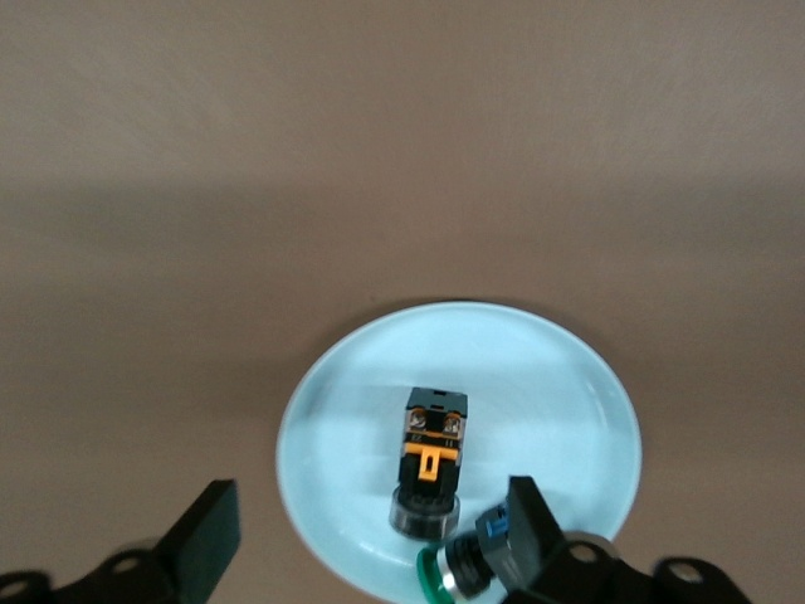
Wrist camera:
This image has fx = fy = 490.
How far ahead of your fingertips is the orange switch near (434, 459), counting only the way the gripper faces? Close to 6.3 cm.
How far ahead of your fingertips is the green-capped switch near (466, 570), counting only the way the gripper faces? Close to 9.1 cm.
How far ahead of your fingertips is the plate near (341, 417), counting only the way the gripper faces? Close to 10.3 cm.
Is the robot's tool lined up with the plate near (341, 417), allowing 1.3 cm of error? No
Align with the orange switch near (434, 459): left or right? Right, I think.
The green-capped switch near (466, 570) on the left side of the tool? No
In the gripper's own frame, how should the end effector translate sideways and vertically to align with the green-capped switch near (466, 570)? It's 4.2 cm to the right and 8.9 cm down.
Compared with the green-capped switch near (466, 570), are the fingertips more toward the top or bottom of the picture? The fingertips are nearer the top of the picture than the green-capped switch near (466, 570).
